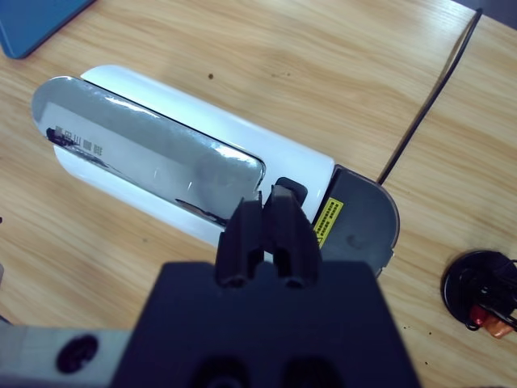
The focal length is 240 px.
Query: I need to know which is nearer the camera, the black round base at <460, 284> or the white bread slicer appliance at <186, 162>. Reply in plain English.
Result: The white bread slicer appliance, it seems.
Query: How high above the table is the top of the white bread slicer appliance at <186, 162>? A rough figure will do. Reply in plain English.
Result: It reaches 224 mm.
